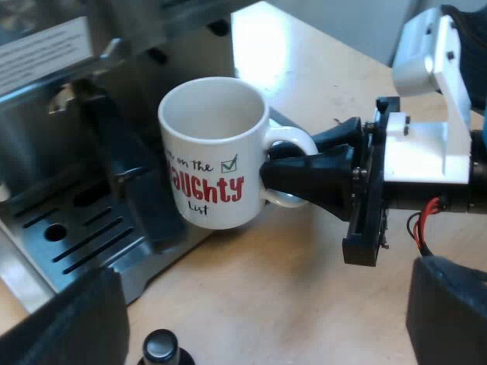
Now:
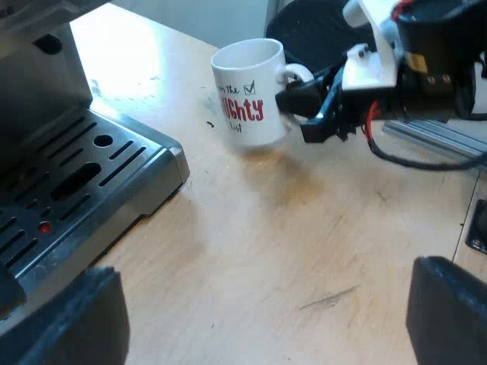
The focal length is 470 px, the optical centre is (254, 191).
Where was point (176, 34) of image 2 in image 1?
[315, 33]
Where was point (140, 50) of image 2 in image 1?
[280, 45]
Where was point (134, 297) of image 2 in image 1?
[249, 268]
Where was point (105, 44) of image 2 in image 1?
[249, 36]
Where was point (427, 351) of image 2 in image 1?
on the gripper
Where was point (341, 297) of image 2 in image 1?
hidden
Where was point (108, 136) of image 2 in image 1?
hidden
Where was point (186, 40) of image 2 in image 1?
[324, 39]
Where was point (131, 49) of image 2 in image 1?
[272, 43]
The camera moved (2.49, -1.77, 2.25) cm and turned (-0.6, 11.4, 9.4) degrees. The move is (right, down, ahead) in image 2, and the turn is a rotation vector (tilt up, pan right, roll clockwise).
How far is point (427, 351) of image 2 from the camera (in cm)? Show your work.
Same point in image 1: it moves with the camera, so can't triangulate
Depth ≈ 11.0 cm
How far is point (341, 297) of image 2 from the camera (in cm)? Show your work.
Same point in image 1: hidden, so can't triangulate
Depth ≈ 45.2 cm
